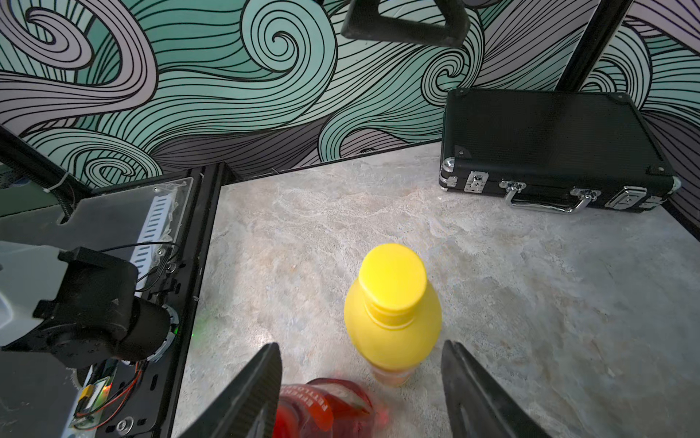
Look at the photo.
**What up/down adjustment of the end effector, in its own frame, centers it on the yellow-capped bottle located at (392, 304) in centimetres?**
up 2 centimetres

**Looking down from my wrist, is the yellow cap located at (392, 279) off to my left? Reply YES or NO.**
NO

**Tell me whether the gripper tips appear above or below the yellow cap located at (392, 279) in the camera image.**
below

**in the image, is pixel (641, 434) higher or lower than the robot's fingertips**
lower

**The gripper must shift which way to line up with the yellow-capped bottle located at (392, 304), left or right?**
right

